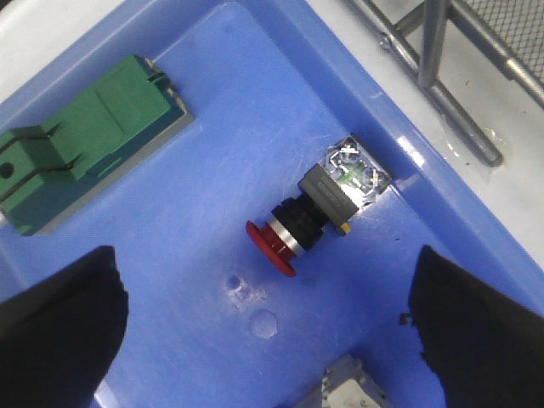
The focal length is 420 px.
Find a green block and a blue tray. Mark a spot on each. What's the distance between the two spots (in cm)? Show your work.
Green block: pixel (59, 161), depth ≈ 22.9 cm
Blue tray: pixel (225, 331), depth ≈ 24.3 cm
Gap in the image plane ≈ 13.2 cm
Depth gap = 24.3 - 22.9 = 1.4 cm
Distance = sqrt(gap in the image plane^2 + depth gap^2) = sqrt(13.2^2 + 1.4^2) = 13.3 cm
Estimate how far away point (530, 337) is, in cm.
6.6
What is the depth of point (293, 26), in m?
0.23
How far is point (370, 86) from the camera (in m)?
0.22
